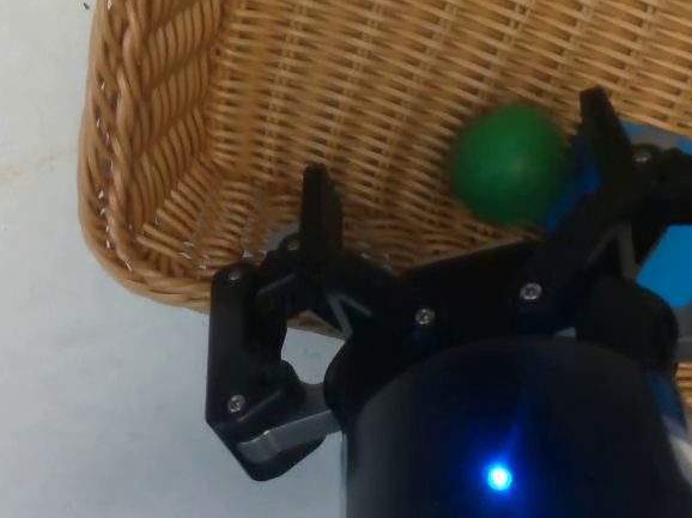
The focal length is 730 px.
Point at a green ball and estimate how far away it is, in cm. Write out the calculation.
Location: (509, 168)
Endpoints: (508, 105), (508, 224)
Size in the image = 224 - 105 = 119 px
Real size ~ 4.5 cm
Depth = focal length * real size / size in the image = 730 * 4.5 / 119 = 27.6 cm
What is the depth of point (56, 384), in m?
0.369
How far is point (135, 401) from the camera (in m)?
0.377
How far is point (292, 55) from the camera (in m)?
0.274
